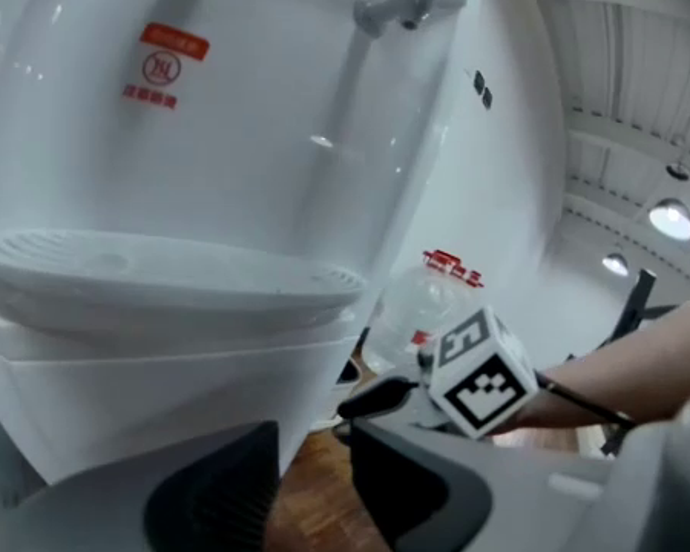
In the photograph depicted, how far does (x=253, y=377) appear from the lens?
0.15 m

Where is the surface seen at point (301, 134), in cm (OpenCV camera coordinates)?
(-2.4, -8.8, 13.2)

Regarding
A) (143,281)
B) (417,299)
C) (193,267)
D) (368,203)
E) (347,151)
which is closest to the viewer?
(143,281)

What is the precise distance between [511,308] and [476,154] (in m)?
1.53

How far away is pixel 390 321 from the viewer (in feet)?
2.88

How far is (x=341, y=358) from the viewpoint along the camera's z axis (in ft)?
0.71

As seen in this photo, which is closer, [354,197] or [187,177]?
[187,177]

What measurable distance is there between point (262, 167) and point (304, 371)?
0.524ft

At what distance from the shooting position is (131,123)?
0.07 metres

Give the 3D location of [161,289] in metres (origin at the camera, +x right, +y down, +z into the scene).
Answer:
(-0.064, 0.003, 0.065)

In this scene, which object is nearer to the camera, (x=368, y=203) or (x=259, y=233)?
(x=259, y=233)

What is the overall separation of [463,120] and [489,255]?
1.09 meters

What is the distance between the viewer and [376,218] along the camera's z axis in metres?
0.19

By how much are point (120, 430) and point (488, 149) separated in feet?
5.41

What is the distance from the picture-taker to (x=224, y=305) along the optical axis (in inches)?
3.39

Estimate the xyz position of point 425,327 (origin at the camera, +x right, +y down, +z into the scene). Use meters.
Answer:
(0.293, 0.178, 0.816)

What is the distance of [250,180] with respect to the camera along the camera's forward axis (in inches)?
4.84

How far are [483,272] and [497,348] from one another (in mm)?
1874

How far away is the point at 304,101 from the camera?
0.12m

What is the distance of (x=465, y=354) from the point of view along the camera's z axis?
169 millimetres

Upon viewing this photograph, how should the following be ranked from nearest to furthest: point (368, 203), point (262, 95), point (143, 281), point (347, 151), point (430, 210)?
point (143, 281), point (262, 95), point (347, 151), point (368, 203), point (430, 210)

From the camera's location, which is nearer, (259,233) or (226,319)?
(226,319)

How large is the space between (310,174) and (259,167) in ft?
0.11
